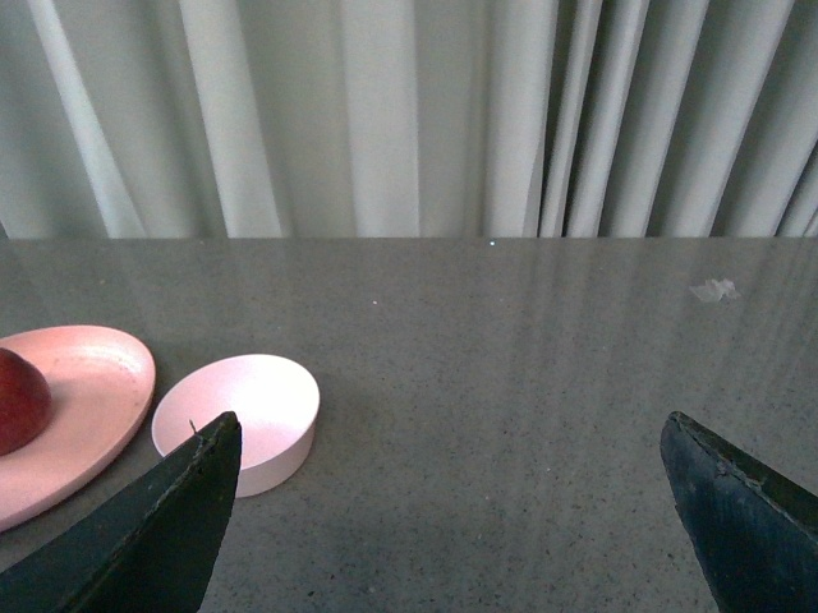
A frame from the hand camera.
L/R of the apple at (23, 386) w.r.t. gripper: left
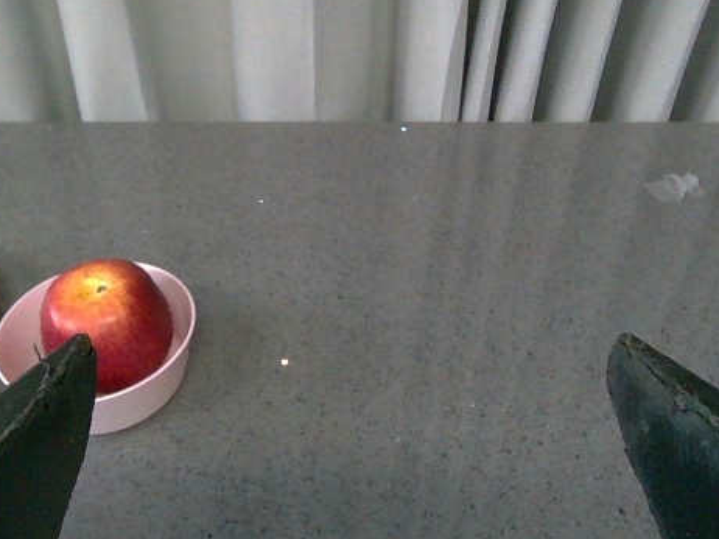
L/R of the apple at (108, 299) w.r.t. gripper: left
